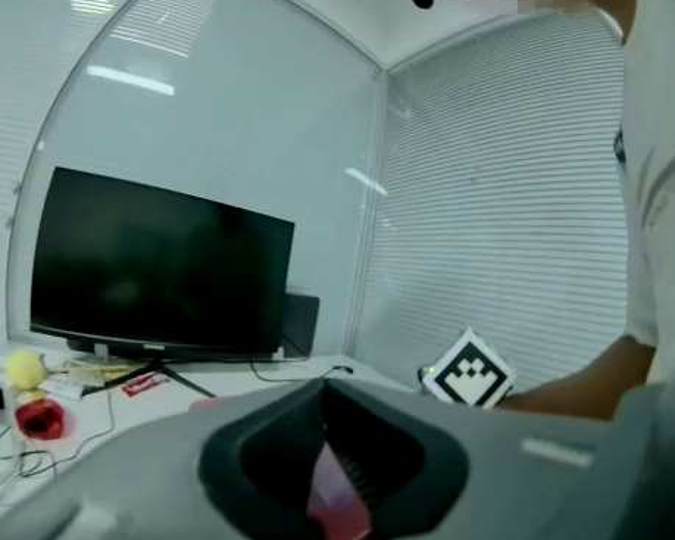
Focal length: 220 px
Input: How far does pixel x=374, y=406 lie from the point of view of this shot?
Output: 0.077 m
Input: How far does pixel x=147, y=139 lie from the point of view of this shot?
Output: 0.481 m
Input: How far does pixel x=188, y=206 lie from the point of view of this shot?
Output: 0.456 m
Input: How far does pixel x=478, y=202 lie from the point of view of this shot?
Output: 0.742 m
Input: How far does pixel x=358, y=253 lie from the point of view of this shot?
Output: 1.065 m
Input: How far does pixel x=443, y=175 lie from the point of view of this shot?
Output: 0.853 m
